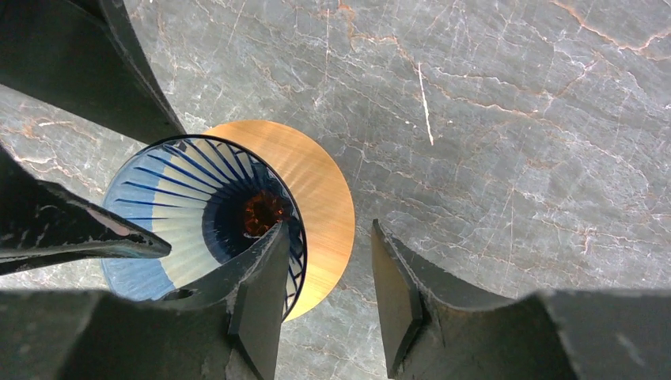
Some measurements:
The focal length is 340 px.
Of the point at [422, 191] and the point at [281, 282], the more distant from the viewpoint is the point at [422, 191].
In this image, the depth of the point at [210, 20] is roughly twelve inches.
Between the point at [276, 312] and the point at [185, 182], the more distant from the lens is the point at [185, 182].
